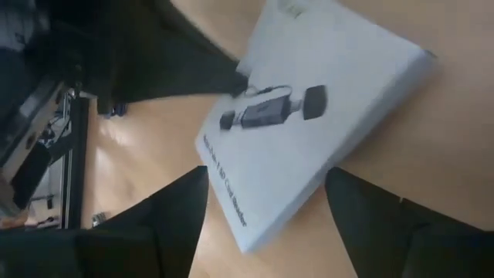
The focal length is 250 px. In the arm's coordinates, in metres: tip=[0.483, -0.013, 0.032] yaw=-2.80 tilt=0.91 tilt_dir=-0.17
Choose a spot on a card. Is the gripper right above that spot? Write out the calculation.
Card: at (309, 132)
Spot straight below the gripper: (293, 179)
Gap right in the image ≈ 0.008 m
Gap up in the image ≈ 0.023 m
Image right, in the arm's axes = (cos(yaw), sin(yaw)) = (cos(-2.80), sin(-2.80)) = (-0.942, -0.335)
Image up, in the arm's axes = (-sin(yaw), cos(yaw)) = (0.335, -0.942)
Move = gap right × image right + gap up × image up = 0.008 × (-0.942, -0.335) + 0.023 × (0.335, -0.942) = (0.000, -0.024) m
Target = tip + move = (0.483, -0.013) + (0.000, -0.024) = (0.483, -0.037) m
Length of the move = √(0.000² + (-0.024)²) = 0.024 m
Lined up (within 0.02 m)? 0.024 ≥ 0.02, so no
